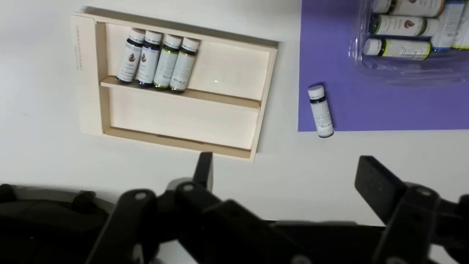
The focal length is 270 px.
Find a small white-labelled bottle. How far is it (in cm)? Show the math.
Pixel: (318, 101)
Opposite edges: (314, 85), (327, 137)
Apparent size = sqrt((327 - 314)^2 + (137 - 85)^2) = 54 px
True size: about 8.1 cm
Depth = focal length * true size / apparent size = 270 * 8.1 / 54 = 40.5 cm
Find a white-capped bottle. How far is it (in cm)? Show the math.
Pixel: (170, 50)
Opposite edges: (159, 89), (174, 36)
Apparent size = sqrt((174 - 159)^2 + (89 - 36)^2) = 55 px
True size: about 7.9 cm
Depth = focal length * true size / apparent size = 270 * 7.9 / 55 = 38.8 cm
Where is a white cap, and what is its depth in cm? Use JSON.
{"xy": [191, 43], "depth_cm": 37.2}
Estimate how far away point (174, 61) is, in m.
0.385
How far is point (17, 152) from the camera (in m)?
0.494
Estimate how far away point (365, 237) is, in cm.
9.0
